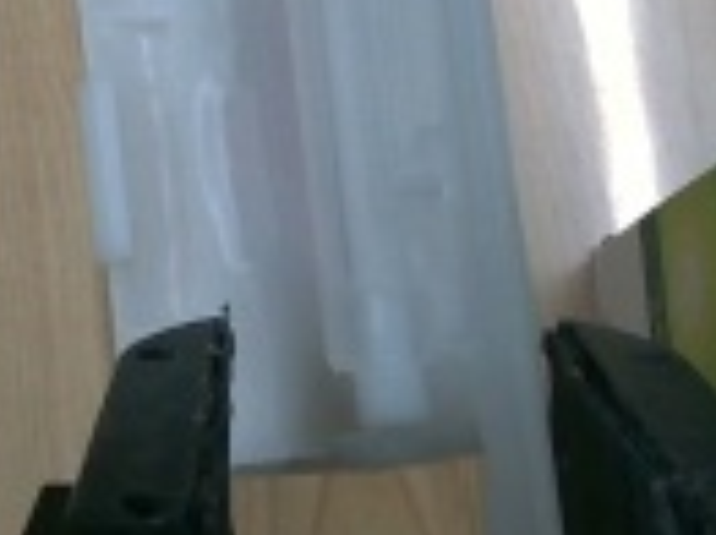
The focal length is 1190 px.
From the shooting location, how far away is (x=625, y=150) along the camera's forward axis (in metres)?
0.18

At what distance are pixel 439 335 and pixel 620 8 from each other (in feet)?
0.39

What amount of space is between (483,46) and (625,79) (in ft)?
0.34

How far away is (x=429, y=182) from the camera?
8.0cm

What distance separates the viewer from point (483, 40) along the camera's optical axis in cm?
8.2

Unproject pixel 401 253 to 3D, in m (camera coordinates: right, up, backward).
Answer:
(0.003, 0.001, -0.079)

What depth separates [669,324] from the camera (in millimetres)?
137

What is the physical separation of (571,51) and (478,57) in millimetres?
103

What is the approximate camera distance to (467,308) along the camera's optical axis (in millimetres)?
77

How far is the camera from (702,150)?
178 mm

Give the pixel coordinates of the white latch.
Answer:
[281, 122]

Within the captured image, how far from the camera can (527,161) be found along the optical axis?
17.8cm

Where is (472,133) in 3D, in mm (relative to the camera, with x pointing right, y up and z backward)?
(8, 9, -81)

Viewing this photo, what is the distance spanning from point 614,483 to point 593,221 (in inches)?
3.87

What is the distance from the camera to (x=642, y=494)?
77 mm
